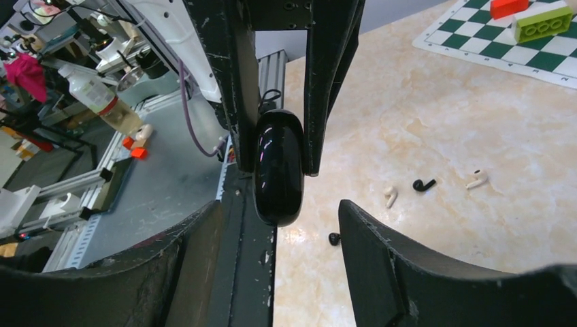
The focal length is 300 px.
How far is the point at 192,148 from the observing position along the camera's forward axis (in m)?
0.705

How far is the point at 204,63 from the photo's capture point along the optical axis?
1.461ft

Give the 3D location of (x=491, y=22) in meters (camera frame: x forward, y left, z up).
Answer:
(0.533, -0.372, 0.263)

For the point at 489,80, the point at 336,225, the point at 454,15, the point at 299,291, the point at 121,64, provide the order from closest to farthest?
the point at 299,291, the point at 336,225, the point at 489,80, the point at 454,15, the point at 121,64

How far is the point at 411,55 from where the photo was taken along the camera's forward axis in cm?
57.6

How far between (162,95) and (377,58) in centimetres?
67.9

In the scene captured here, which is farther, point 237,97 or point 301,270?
point 301,270

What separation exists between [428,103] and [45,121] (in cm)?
396.4

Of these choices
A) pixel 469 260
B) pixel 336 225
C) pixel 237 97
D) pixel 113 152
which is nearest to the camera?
pixel 237 97

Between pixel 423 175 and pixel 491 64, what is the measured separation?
0.236m

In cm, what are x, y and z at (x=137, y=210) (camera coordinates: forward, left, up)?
(65.5, 33.9, -10.0)

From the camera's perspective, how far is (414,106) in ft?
1.639

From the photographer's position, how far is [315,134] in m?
0.121

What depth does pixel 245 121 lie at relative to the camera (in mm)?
123

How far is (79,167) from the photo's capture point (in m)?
2.705

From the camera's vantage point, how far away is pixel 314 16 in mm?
99

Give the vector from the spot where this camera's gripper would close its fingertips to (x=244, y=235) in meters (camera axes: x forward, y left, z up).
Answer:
(0.344, 0.070, -0.096)

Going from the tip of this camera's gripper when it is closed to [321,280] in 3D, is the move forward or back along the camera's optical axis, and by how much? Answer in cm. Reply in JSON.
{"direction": "forward", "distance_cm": 24.9}

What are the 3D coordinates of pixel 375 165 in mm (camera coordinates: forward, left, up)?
(467, -138, 0)

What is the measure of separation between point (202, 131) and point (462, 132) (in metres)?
0.555

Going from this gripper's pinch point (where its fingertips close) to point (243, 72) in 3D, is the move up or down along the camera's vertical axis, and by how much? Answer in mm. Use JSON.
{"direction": "up", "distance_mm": 58}

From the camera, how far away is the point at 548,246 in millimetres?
315

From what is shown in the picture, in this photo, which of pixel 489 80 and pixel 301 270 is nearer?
pixel 301 270

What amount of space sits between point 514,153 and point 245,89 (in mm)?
412

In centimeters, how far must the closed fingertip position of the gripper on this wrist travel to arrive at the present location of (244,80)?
6.4

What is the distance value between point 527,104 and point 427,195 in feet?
0.649

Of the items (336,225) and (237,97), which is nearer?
(237,97)
